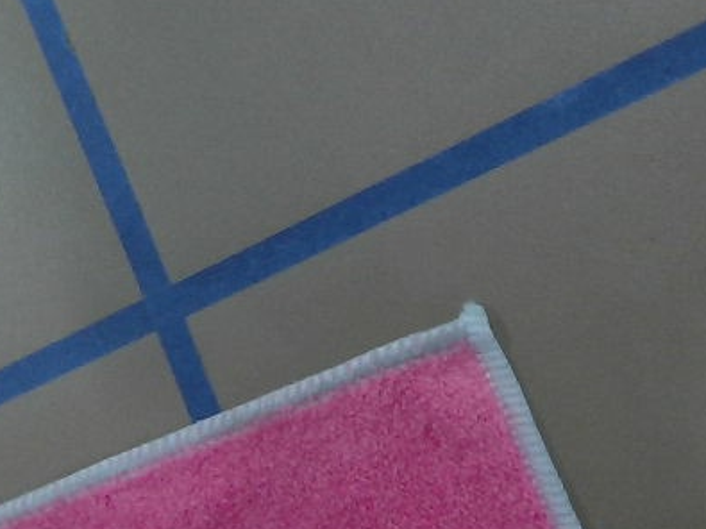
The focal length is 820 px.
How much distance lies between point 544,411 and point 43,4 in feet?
0.620

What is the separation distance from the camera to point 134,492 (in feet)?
0.811

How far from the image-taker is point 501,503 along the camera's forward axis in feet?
0.686

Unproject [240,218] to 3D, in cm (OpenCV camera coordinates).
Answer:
(-3.1, -1.3, 23.3)

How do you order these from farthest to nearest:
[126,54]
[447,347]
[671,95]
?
[126,54], [447,347], [671,95]

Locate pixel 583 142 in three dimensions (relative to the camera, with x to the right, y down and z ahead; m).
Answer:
(0.057, -0.030, 0.199)

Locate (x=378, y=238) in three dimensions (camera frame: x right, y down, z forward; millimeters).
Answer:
(7, -7, 219)

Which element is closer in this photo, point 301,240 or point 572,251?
point 572,251

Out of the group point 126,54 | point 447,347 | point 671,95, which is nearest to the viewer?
point 671,95

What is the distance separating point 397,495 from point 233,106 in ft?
0.378

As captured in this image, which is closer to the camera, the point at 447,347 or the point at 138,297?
the point at 447,347

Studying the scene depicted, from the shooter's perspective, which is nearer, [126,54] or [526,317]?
[526,317]

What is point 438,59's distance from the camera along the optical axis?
0.691 ft

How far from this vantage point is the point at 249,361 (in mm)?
235

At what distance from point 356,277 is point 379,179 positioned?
0.027 meters

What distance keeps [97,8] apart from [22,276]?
0.085 meters

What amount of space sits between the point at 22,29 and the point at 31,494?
142 mm

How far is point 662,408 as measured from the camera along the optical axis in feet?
0.645

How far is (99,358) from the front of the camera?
253 mm

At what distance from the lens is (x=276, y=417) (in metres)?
0.230

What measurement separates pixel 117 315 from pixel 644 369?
0.150 m

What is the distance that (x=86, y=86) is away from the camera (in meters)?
0.249

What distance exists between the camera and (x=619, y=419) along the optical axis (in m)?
0.200
